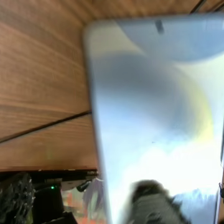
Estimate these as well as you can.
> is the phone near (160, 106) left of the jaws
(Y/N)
N
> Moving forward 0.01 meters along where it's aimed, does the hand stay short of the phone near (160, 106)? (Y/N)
Y
